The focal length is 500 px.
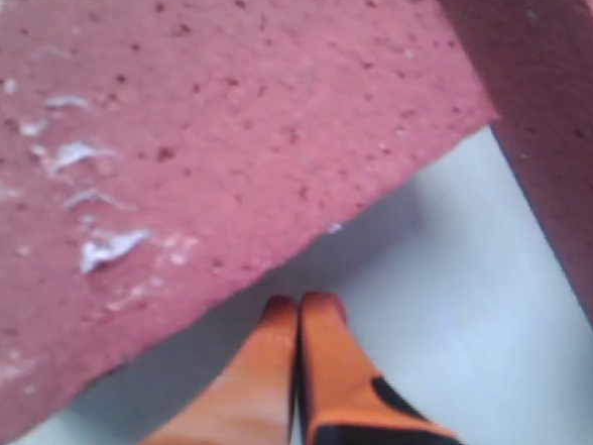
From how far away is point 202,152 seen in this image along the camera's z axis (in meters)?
0.085

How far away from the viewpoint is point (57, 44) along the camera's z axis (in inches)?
3.14

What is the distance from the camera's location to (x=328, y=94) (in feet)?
0.290

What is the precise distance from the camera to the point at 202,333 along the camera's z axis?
5.46 inches

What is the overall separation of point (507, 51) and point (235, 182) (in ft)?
0.266

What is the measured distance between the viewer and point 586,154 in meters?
0.118

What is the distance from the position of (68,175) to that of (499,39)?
0.342ft

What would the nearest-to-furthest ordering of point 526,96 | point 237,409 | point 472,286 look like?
point 237,409
point 526,96
point 472,286

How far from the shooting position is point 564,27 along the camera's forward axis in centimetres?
10.3

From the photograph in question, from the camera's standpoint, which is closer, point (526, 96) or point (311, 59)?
point (311, 59)

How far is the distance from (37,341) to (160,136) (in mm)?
38

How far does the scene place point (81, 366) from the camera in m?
0.082

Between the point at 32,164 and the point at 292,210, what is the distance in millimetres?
43

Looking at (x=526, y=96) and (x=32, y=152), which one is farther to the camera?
(x=526, y=96)

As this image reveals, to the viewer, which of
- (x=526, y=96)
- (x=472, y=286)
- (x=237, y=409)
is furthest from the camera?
(x=472, y=286)

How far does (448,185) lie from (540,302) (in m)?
0.047

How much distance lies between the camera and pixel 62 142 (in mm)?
81

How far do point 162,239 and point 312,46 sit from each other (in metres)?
0.043

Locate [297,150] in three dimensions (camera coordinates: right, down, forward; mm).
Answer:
(0, -13, 88)

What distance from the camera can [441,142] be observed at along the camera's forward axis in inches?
3.65

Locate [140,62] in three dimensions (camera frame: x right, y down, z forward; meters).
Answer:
(-0.026, -0.027, 0.082)

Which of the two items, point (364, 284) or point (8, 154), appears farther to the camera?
point (364, 284)

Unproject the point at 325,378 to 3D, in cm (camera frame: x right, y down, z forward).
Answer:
(0.5, 2.5, 8.2)
